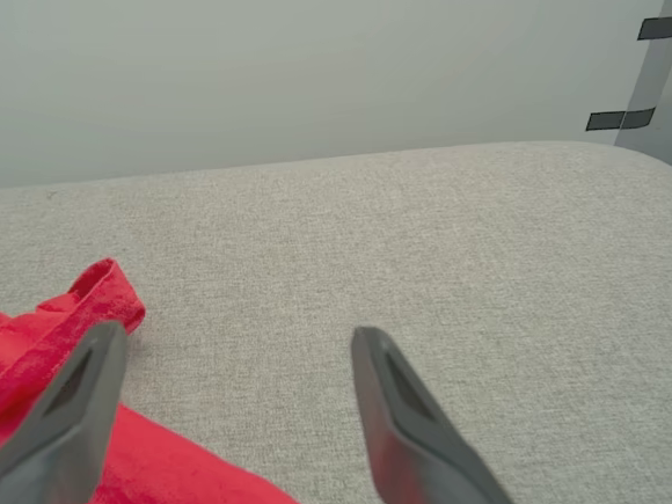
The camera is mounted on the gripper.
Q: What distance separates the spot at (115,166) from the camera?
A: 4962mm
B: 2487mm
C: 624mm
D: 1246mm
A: C
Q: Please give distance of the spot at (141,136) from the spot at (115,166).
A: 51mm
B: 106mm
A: A
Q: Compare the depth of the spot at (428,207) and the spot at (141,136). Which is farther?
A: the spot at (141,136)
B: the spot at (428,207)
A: A
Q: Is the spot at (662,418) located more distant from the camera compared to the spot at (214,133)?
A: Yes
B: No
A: B
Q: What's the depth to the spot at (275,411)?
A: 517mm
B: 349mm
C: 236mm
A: C
